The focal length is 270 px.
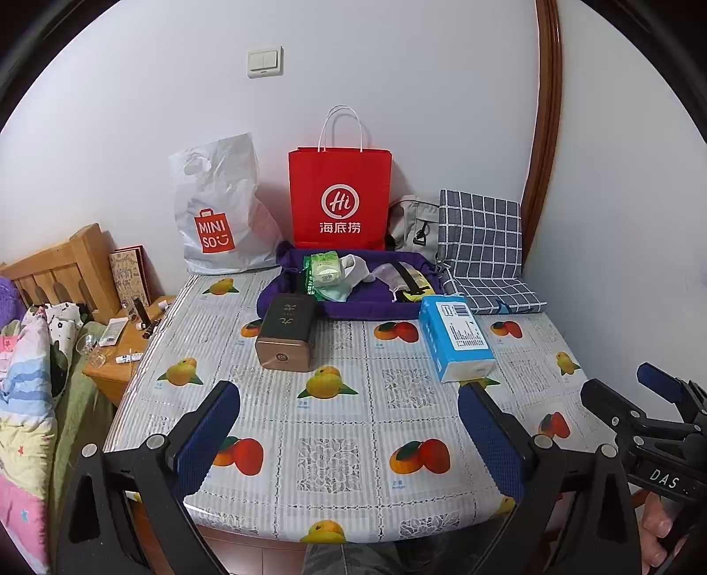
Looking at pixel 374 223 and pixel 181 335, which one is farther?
pixel 374 223

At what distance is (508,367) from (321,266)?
0.406 m

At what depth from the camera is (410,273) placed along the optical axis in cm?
56.9

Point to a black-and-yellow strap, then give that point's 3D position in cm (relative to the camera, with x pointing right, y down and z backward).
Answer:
[408,282], at (12.2, -5.0, -54.1)

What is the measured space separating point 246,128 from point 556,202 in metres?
0.895

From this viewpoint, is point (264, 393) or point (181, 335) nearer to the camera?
point (264, 393)

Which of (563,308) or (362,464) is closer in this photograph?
(362,464)

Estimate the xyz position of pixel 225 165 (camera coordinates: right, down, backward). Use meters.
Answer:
(-0.239, -0.274, -0.434)

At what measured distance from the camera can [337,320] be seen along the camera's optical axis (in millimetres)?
509

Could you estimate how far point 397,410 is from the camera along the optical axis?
1.199ft

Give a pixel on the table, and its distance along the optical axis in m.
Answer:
(335, 421), 0.351 m

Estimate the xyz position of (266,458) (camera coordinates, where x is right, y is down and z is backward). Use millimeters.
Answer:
(-106, 194, -300)

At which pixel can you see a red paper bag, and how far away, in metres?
(340, 199), 0.580 metres

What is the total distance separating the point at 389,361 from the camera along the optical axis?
1.448 ft

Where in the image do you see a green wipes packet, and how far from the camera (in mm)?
(324, 273), 511 mm

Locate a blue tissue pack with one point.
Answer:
(455,338)

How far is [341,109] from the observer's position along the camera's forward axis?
54.4 cm

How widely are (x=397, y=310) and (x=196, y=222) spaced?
1.524 feet

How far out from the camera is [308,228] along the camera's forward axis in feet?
2.042

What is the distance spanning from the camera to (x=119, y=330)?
65.9 centimetres

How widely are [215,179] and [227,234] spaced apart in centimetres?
12.2

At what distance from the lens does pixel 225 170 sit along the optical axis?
17.43 inches

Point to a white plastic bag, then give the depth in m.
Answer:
(217, 212), 0.484 m
